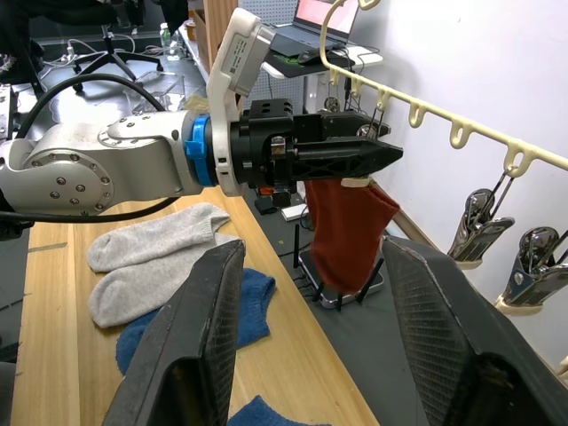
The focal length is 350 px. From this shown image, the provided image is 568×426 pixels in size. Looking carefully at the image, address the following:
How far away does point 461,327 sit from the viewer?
0.062m

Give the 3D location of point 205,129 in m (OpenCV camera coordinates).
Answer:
(-0.054, -0.057, 0.237)

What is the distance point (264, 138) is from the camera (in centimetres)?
22.8

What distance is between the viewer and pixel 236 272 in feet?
0.293

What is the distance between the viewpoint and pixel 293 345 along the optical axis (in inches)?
14.82

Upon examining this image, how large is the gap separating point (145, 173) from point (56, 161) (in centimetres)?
5.4

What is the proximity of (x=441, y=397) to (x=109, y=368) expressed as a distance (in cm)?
36.4

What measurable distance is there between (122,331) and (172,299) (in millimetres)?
346

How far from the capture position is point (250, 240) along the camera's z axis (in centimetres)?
48.9

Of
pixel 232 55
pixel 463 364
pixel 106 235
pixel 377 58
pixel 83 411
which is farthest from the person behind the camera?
pixel 377 58

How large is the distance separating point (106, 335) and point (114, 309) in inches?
1.12

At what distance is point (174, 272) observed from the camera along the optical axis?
43.4 centimetres

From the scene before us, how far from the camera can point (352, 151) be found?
9.00 inches

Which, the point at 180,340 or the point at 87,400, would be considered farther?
the point at 87,400

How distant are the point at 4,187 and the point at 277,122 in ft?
0.598

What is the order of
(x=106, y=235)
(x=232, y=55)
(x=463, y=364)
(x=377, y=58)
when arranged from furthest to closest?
(x=377, y=58)
(x=106, y=235)
(x=232, y=55)
(x=463, y=364)

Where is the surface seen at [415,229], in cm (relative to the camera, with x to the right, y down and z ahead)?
(55.9, 7.3, 146.8)

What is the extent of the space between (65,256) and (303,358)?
33.5cm

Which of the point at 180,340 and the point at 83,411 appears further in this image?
the point at 83,411

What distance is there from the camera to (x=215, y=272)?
7.9 cm

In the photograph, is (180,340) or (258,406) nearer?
(180,340)

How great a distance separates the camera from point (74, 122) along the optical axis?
0.238m

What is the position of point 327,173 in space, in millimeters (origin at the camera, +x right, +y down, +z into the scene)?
(30, -27, 240)
